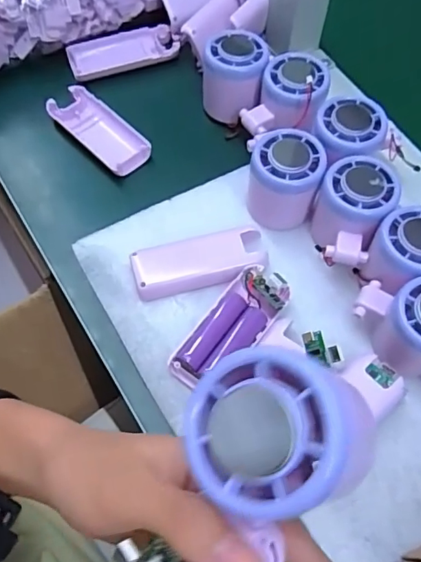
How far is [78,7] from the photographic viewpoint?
19.97 inches

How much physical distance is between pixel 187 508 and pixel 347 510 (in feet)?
0.632

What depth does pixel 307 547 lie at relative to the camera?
0.172 m

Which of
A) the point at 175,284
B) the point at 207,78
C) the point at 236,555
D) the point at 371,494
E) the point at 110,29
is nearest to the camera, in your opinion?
the point at 236,555

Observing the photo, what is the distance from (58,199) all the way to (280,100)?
0.676 feet

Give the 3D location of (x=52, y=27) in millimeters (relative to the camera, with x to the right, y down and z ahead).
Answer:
(-147, -229, 502)

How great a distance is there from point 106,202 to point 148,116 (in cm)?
11.0

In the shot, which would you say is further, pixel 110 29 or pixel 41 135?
pixel 110 29

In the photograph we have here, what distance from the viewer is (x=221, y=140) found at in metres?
0.481

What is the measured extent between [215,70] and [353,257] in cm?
20.3

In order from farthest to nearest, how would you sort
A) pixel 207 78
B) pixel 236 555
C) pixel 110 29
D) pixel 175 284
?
pixel 110 29
pixel 207 78
pixel 175 284
pixel 236 555

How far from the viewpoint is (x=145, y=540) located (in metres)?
0.179

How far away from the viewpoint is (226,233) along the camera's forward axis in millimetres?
406

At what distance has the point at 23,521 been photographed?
0.372 meters

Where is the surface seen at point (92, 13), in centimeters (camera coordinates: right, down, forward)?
(-11.3, -24.8, 51.6)

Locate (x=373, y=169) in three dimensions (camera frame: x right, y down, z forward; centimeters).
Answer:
(11.9, -7.8, 38.1)

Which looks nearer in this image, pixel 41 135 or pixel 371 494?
pixel 371 494

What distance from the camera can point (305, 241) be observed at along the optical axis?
41.4cm

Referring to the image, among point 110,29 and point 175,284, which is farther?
point 110,29

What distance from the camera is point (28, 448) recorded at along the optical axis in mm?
229

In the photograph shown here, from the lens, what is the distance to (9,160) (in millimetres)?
470

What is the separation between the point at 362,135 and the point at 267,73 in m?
0.105

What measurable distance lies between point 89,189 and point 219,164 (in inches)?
4.58
